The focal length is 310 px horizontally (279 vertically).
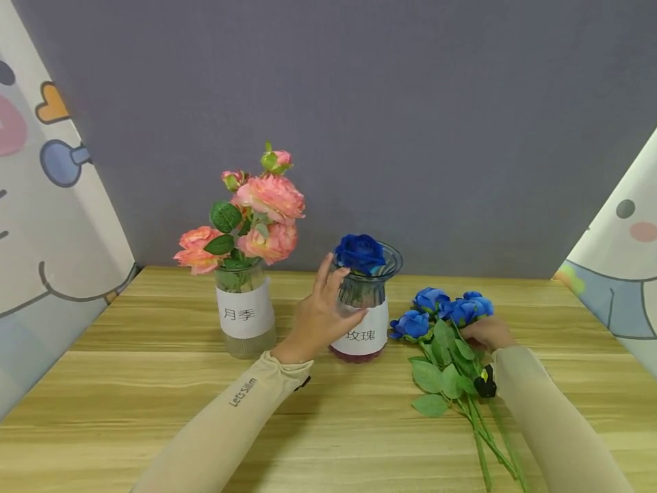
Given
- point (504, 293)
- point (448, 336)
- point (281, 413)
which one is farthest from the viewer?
point (504, 293)

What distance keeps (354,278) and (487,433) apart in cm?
31.4

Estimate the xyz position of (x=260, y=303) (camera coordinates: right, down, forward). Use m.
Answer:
(-0.103, 0.097, 0.489)

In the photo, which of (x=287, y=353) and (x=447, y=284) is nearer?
(x=287, y=353)

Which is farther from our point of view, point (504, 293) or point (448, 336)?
point (504, 293)

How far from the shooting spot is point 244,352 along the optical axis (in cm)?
52.9

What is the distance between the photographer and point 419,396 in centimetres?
46.5

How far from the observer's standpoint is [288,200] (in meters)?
0.352

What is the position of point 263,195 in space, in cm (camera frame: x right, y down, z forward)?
(-6.9, -6.1, 34.1)

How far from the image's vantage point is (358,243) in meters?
0.405

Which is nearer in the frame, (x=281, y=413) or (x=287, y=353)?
(x=287, y=353)

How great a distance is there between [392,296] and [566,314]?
387 mm

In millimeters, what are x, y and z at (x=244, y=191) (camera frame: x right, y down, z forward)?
(-91, -67, 354)

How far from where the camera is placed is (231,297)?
0.465m

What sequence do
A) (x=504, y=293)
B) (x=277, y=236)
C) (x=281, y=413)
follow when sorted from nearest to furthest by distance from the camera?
(x=277, y=236)
(x=281, y=413)
(x=504, y=293)

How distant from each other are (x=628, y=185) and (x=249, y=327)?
2.483 ft

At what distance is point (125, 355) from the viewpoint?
1.747 ft

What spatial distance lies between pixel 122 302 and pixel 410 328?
54.5 centimetres

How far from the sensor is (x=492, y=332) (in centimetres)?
45.7

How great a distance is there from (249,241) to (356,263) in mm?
134

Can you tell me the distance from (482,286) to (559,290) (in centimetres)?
18.8

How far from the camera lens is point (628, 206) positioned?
55.0 centimetres

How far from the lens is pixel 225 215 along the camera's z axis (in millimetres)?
382
